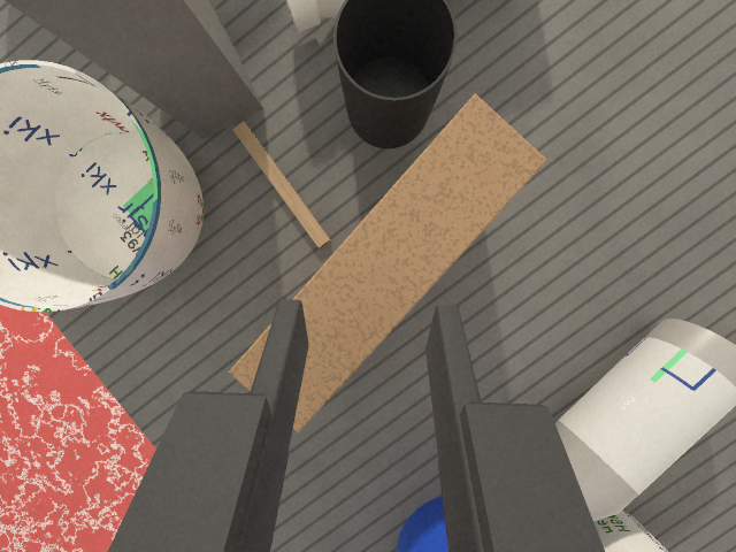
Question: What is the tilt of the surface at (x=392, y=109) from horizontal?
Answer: 90 deg

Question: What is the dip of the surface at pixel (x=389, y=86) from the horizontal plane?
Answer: 0 deg

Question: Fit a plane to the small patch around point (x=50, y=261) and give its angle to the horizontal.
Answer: 75 deg

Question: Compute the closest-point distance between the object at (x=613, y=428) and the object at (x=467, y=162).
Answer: 12 centimeters

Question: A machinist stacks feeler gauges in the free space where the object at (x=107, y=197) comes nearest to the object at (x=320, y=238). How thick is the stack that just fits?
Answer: 3 centimeters

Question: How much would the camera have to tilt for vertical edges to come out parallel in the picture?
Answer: 87 deg

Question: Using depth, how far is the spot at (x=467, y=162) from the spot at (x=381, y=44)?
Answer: 10 centimeters

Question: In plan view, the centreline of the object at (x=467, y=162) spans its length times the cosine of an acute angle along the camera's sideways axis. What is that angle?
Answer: 48 deg

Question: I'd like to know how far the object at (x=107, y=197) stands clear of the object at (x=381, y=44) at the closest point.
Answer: 9 centimeters

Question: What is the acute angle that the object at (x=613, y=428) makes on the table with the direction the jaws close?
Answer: 48 deg

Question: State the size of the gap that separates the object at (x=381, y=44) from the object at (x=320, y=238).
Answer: 5 centimeters

